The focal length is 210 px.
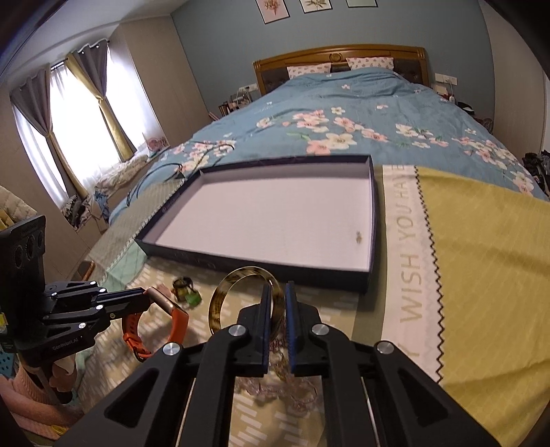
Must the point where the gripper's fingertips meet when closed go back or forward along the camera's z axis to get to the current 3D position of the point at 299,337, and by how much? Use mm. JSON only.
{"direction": "back", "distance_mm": 55}

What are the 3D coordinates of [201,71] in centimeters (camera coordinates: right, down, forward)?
(-98.9, -221.3, 202.0)

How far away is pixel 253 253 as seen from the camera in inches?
8.68

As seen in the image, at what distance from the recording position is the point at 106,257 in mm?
307

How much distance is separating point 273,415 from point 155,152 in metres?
2.707

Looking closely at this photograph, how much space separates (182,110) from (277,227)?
276.4 centimetres

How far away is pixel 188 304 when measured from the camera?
196mm

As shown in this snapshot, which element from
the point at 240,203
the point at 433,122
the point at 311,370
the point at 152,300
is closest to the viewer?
the point at 311,370

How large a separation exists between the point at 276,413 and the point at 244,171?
328mm

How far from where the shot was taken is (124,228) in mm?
362

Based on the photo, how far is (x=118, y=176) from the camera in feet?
5.418

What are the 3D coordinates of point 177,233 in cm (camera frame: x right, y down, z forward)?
(-14.5, -0.6, 28.7)

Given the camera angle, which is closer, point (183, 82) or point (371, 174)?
point (371, 174)

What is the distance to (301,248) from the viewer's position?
209 millimetres

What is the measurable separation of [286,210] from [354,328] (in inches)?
6.28

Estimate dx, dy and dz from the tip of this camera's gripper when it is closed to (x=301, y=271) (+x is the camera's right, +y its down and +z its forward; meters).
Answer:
(0.019, -0.011, 0.032)

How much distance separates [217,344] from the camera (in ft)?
0.227

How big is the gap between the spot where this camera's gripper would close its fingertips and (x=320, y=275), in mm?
44

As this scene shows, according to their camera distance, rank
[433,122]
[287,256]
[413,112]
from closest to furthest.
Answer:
[287,256] → [433,122] → [413,112]

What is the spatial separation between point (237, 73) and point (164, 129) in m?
1.111

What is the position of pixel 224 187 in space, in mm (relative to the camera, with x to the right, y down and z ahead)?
(-88, -86, 343)

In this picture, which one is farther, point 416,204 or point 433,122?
point 433,122

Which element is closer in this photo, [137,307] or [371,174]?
[137,307]

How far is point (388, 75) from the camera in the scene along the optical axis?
114.4 cm

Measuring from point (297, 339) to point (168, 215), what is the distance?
12.11 inches

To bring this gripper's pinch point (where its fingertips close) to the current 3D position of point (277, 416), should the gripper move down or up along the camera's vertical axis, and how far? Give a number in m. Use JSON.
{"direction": "down", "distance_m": 0.086}

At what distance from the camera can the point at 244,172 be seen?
33.6 centimetres
